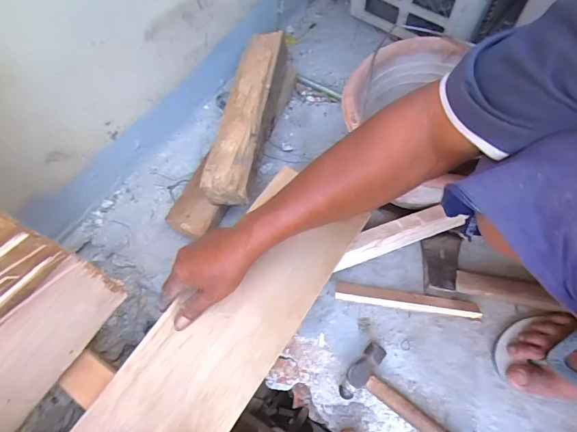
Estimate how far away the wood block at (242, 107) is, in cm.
60.6
